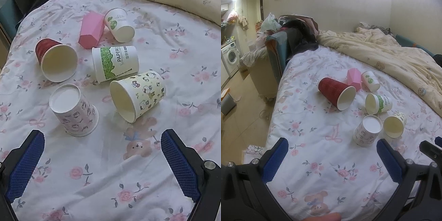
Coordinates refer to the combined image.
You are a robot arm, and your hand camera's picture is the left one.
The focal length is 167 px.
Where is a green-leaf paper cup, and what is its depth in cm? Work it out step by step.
Pixel: (114, 64)
Edge pixels: (93, 65), (138, 58)
Span in the image = sqrt((138 - 93)^2 + (65 - 58)^2) = 46 px
Real span ≈ 8.3 cm
Depth = focal length * real span / span in the image = 167 * 8.3 / 46 = 30.1 cm
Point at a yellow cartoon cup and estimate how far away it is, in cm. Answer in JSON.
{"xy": [137, 96], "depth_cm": 22.9}
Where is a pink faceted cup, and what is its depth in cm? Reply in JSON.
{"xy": [91, 31], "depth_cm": 40.1}
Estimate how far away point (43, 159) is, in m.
0.255
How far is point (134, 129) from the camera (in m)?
0.256
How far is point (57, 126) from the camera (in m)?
0.299
